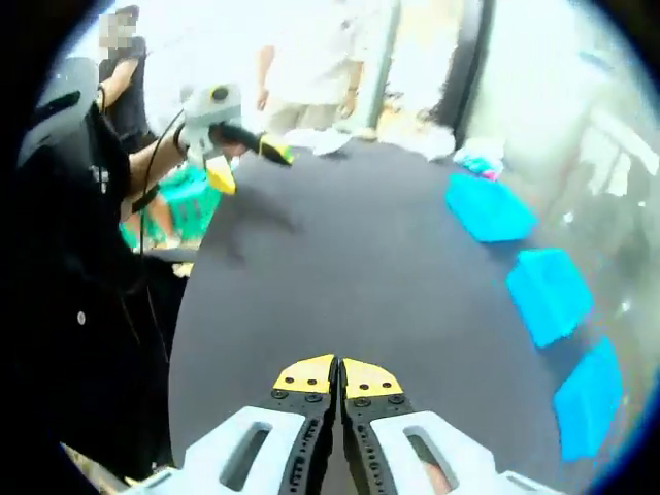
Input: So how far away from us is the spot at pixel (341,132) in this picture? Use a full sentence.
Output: In camera coordinates, the spot at pixel (341,132) has a depth of 53.3cm.
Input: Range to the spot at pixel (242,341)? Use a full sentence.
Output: The estimated depth of the spot at pixel (242,341) from the camera is 15.1cm.
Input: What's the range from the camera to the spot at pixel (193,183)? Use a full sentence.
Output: Looking through the camera, the spot at pixel (193,183) is about 108.2cm away.
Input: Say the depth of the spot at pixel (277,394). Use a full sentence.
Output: From the lens, the spot at pixel (277,394) is about 6.4cm away.
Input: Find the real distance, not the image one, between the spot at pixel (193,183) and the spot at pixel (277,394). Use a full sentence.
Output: The distance separating the spot at pixel (193,183) and the spot at pixel (277,394) is roughly 144.0cm.
